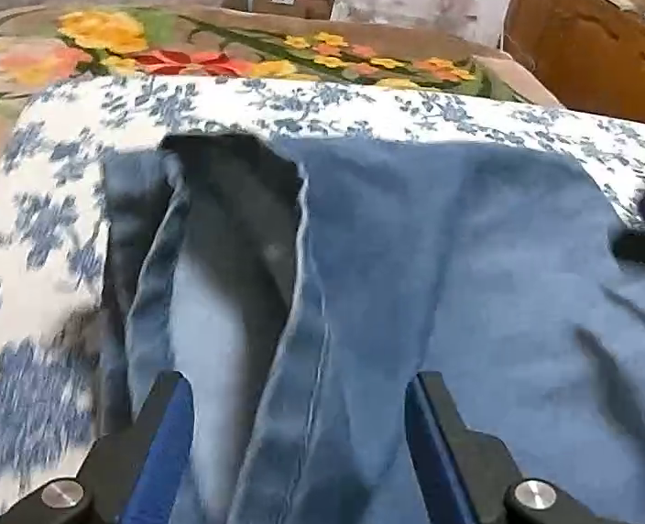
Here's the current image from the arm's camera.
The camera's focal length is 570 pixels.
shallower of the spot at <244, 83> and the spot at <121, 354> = The spot at <121, 354>
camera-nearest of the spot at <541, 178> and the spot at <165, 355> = The spot at <165, 355>
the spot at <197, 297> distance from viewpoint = 16 centimeters
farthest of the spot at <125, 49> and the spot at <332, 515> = The spot at <125, 49>
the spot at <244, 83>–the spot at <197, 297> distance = 28 centimeters
